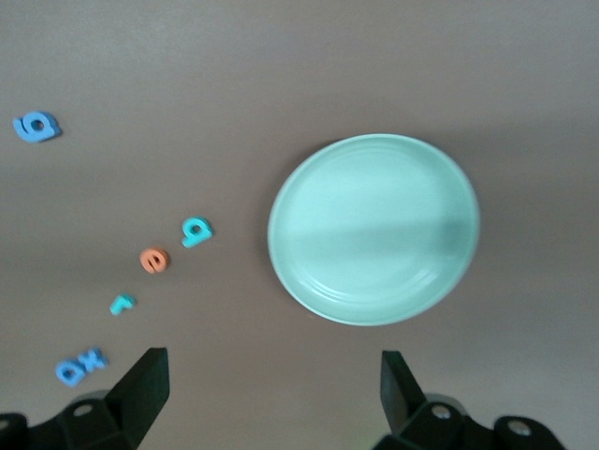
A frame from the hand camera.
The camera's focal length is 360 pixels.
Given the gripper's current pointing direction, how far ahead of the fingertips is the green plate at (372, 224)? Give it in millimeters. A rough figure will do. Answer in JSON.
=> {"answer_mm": 207}
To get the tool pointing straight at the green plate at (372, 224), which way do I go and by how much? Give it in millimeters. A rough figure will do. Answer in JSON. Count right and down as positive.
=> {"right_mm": 84, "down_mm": -38}
